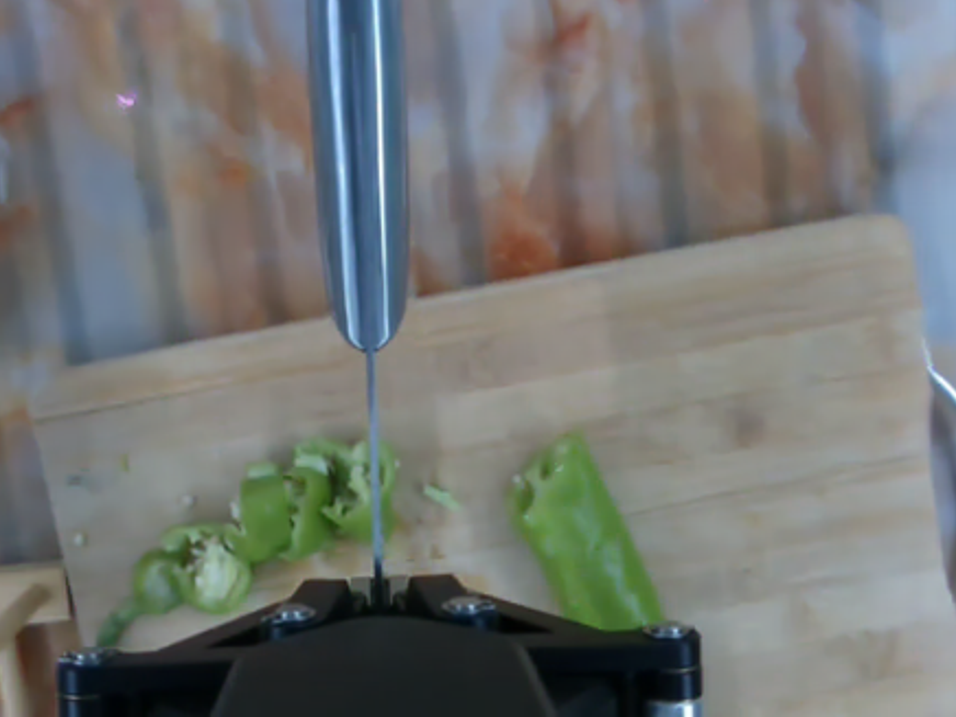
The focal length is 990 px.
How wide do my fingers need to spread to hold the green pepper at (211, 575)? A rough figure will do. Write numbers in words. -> three centimetres
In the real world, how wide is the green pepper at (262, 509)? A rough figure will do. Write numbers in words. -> two centimetres
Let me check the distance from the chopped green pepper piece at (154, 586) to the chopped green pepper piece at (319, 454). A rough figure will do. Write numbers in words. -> eight centimetres
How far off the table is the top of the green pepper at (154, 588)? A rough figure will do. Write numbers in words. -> three centimetres
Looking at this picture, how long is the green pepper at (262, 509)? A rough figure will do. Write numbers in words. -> four centimetres
